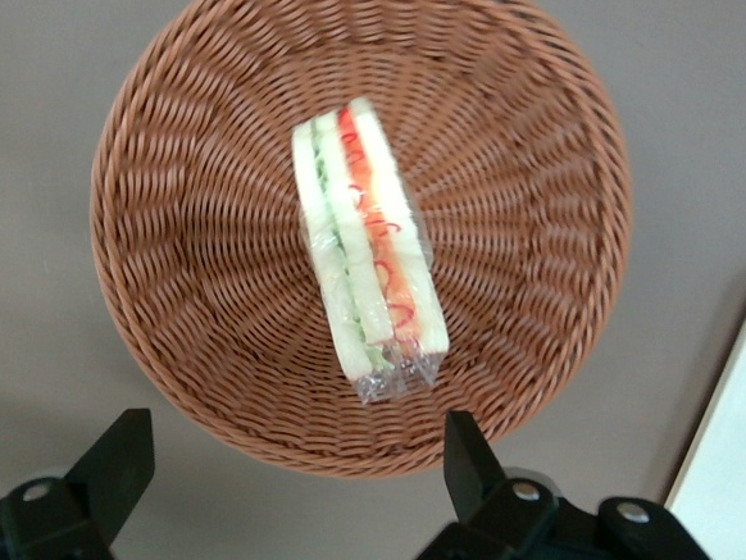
[request] Please give the three-axis offset from the jaws to the round reddish-brown wicker basket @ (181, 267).
[reply] left: 8.8cm, up: 2.1cm and forward: 15.9cm
